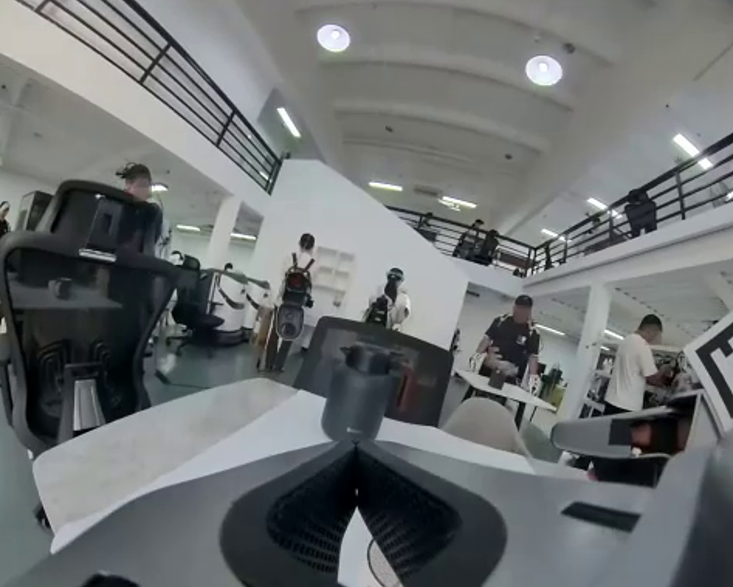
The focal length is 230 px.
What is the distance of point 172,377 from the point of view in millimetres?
1653

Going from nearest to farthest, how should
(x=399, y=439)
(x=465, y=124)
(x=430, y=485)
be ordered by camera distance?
(x=430, y=485)
(x=399, y=439)
(x=465, y=124)

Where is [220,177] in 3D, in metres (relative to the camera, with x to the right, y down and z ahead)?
(-2.138, -1.813, 3.050)

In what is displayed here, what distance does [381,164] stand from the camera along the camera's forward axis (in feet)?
19.65

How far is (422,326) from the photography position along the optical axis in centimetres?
361.8

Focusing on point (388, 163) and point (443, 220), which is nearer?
point (443, 220)

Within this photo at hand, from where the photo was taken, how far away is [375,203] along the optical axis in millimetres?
3901

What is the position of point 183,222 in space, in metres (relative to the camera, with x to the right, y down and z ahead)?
(-3.503, -1.504, 3.818)

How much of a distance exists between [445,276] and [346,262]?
160.9 centimetres

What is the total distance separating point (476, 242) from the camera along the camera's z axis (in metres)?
4.94

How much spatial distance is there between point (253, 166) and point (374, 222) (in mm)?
2331

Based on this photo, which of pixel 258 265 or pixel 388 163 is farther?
pixel 388 163

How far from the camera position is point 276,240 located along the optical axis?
3.92 meters

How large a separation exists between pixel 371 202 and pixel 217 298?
281.4 centimetres

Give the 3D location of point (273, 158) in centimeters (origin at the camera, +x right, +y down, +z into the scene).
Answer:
(-175.5, -266.8, 414.0)

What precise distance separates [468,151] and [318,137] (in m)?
3.36

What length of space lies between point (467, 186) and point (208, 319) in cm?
637.4

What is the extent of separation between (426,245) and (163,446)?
390.7cm

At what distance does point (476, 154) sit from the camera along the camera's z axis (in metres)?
4.82

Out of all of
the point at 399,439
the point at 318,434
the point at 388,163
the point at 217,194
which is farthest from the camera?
the point at 388,163

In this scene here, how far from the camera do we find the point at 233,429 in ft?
1.20

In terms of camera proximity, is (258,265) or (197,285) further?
(258,265)

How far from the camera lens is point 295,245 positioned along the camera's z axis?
3872 millimetres
